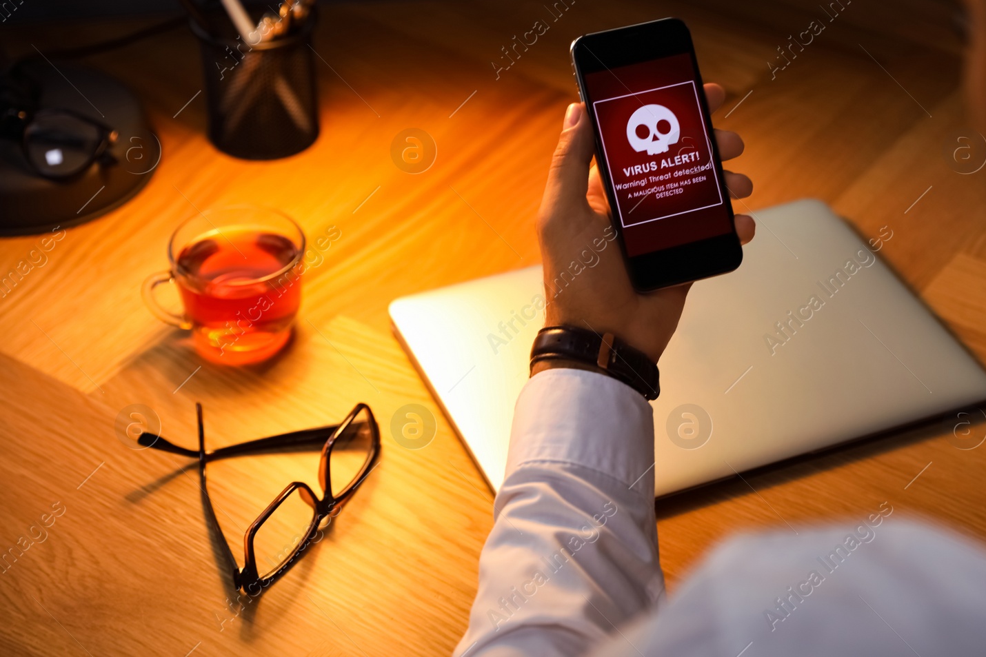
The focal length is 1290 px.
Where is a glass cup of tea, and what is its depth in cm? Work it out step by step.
Location: (234, 282)
Edge pixels: (218, 362), (251, 206)
Size in the image = sqrt((251 - 218)^2 + (362 - 206)^2) = 159 px
Actual size: about 9.9 cm
Depth = focal length * actual size / size in the image = 1290 * 9.9 / 159 = 80.3 cm
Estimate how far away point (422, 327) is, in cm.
80.0
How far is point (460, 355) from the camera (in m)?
0.79
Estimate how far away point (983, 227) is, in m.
0.91
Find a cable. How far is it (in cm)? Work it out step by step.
Location: (118, 39)
Edge pixels: (47, 56), (187, 21)
Size in the image = sqrt((187 - 47)^2 + (56 - 21)^2) = 144 px
Actual size: about 11.2 cm
Depth = focal length * actual size / size in the image = 1290 * 11.2 / 144 = 100.3 cm
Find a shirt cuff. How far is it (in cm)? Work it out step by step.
Location: (585, 427)
Edge pixels: (516, 406), (654, 447)
Size in the image = sqrt((654 - 516)^2 + (447 - 406)^2) = 144 px
Actual size: about 7.8 cm
Depth = focal length * actual size / size in the image = 1290 * 7.8 / 144 = 69.9 cm
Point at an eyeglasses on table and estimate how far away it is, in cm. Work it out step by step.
Location: (297, 495)
Edge pixels: (220, 541), (378, 427)
Size in the image = sqrt((378 - 220)^2 + (541 - 427)^2) = 195 px
Actual size: about 11.0 cm
Depth = focal length * actual size / size in the image = 1290 * 11.0 / 195 = 72.8 cm
